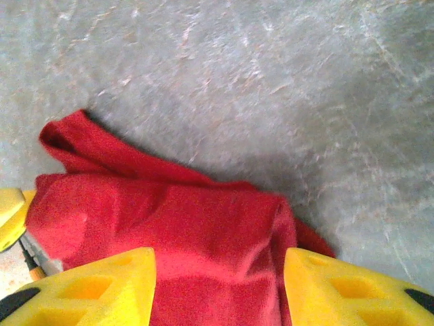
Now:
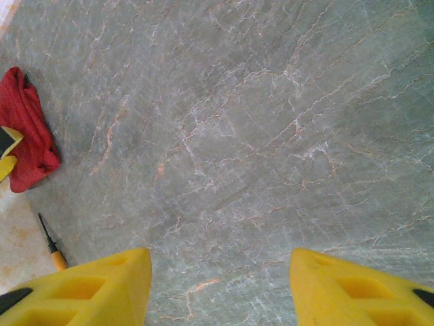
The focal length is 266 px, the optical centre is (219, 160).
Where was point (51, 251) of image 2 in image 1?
[30, 268]
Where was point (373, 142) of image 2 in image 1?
out of view
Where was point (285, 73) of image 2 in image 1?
out of view
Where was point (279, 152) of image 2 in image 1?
out of view
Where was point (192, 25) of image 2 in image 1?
[298, 37]
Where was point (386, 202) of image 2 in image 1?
out of view
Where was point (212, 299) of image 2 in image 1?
out of view
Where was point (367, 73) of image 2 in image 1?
out of view
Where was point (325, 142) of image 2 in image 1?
out of view
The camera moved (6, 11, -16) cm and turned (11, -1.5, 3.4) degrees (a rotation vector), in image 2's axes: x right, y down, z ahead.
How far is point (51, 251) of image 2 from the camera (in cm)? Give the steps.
Match in image 1: (30, 268)
Lens distortion: small
With the camera's turn undone = (30, 268) rotated by (-11, 1.5, -3.4) degrees = (29, 343)
Shift in y = 343 - 251 = 92 px
Pixels from centre = 343 - 160 = 183 px
Depth = (focal length * move down - pixels from centre * move ahead) / shift = (266 * 11 - 183 * (-16)) / 92 = (2926 - (-2928)) / 92 = 5854 / 92 = 63.6 cm
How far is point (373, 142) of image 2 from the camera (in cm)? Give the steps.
Match in image 1: out of view, so can't triangulate
Depth ≈ 21.0 cm
